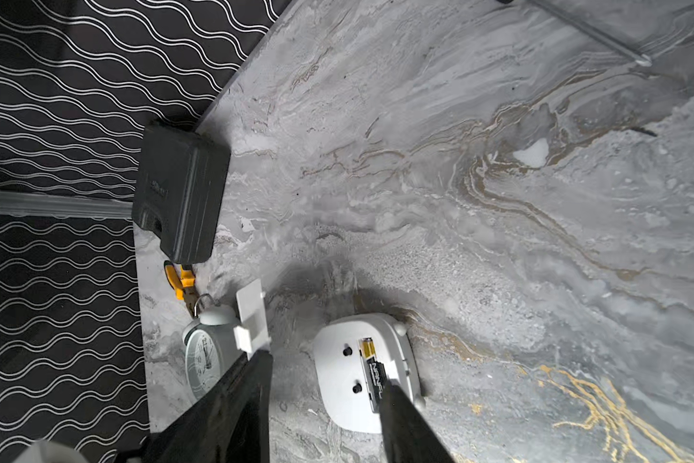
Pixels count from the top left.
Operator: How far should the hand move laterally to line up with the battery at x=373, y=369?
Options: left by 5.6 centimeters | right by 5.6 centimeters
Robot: right by 5.6 centimeters
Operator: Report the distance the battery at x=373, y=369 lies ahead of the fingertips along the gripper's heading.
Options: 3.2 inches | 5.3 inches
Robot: 5.3 inches
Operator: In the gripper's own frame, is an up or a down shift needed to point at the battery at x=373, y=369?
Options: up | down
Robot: down
